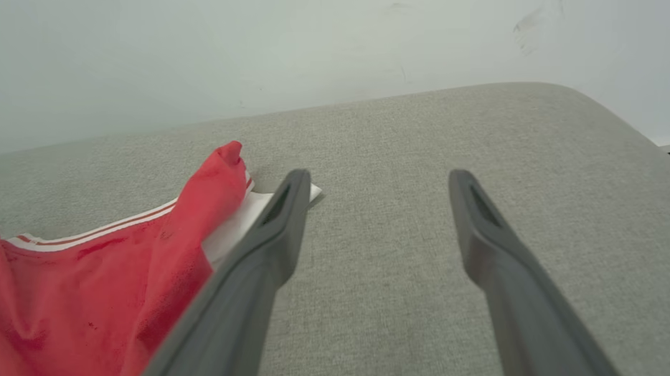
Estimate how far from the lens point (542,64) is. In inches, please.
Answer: 21.2 in
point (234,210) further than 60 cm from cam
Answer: no
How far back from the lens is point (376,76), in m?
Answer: 0.551 m
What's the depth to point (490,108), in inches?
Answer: 13.9 in
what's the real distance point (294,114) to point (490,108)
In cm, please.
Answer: 22.2 cm
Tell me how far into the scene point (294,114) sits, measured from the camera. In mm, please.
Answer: 412 mm
